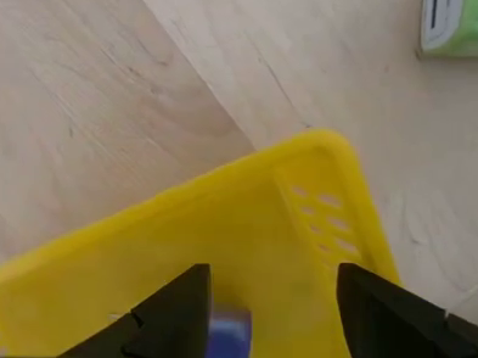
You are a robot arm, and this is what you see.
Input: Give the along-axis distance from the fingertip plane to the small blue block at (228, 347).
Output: 1.0 cm
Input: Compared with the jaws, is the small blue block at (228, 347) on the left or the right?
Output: left
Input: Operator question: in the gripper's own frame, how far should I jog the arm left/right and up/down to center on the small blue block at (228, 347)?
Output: 1.3 cm to the left, 3.2 cm down
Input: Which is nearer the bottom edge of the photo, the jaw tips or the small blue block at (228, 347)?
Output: the small blue block at (228, 347)
